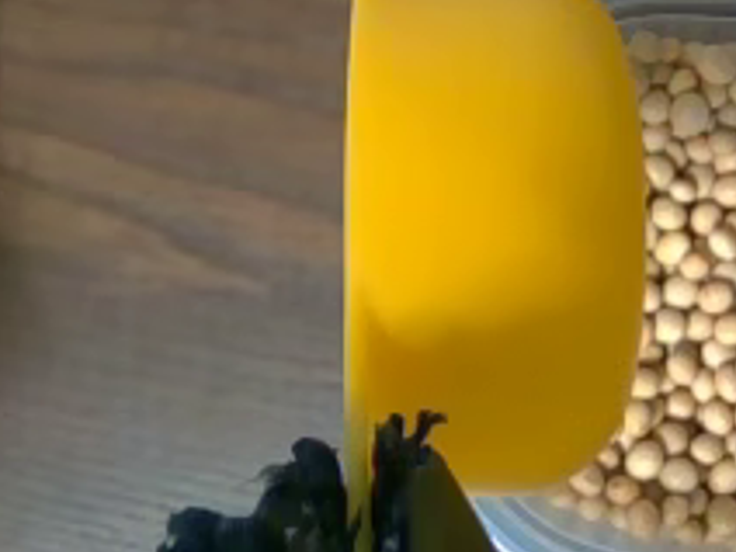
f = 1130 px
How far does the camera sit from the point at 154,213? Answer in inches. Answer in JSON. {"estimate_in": 11.7}
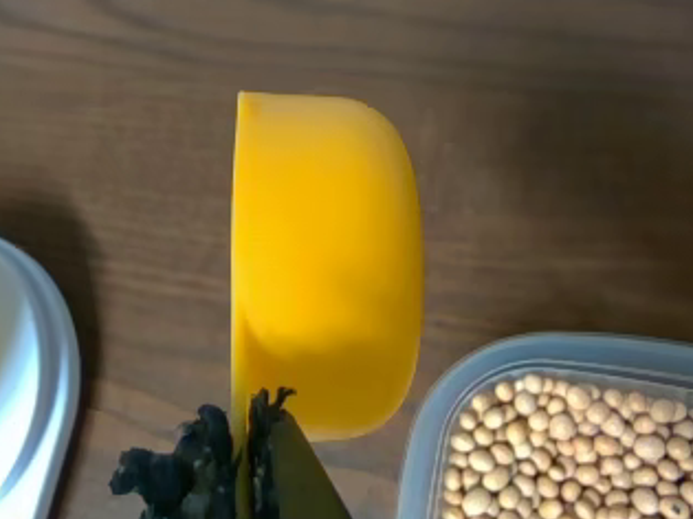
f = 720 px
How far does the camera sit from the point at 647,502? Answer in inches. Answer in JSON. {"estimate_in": 9.2}
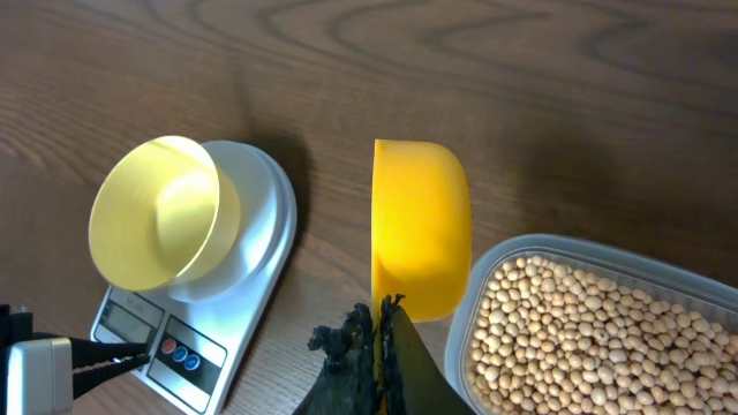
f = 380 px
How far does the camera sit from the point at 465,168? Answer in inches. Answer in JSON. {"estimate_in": 12.0}
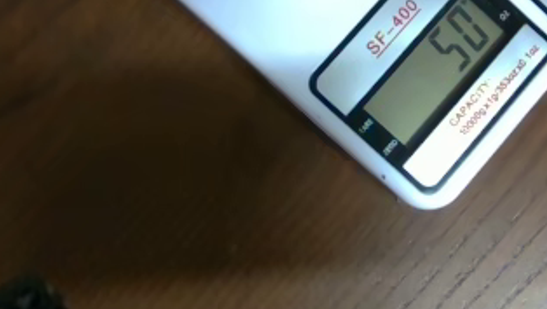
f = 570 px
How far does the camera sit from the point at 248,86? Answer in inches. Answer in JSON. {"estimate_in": 7.6}
